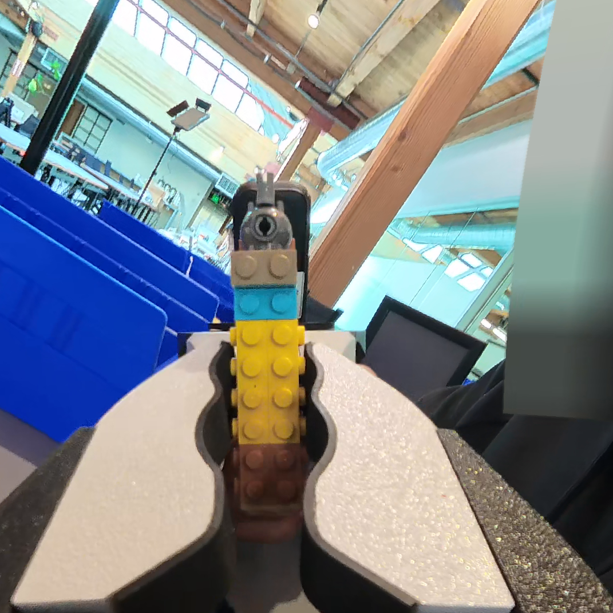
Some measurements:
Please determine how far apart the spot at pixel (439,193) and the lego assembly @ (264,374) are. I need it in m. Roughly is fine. Estimated: 4.9 m.
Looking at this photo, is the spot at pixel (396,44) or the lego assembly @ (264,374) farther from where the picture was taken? The spot at pixel (396,44) is further away.
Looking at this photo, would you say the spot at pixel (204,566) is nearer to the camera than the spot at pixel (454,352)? Yes
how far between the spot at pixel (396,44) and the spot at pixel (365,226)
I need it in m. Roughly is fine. The distance is about 3.2 m.
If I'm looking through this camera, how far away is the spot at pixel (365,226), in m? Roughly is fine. I'd estimate 1.8 m.
